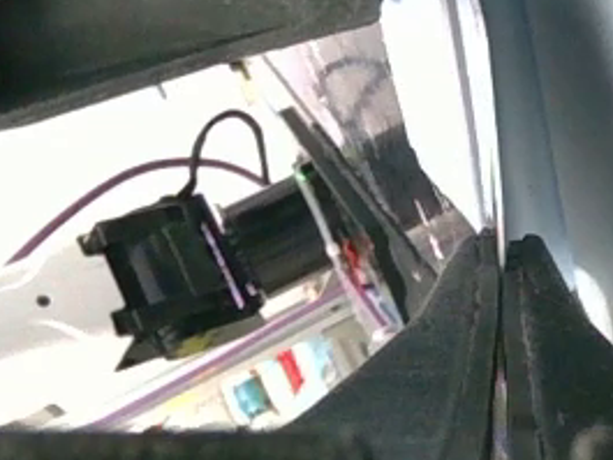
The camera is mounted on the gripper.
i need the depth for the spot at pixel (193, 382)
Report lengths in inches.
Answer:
38.0 in.
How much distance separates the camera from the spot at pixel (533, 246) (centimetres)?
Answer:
13.3 cm.
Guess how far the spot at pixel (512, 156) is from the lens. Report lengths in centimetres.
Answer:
15.6 cm.
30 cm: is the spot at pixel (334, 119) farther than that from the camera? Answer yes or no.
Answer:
Yes.
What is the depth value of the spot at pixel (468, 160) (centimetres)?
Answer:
17.8 cm.
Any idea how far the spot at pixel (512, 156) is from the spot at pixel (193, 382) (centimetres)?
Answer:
83.1 cm.
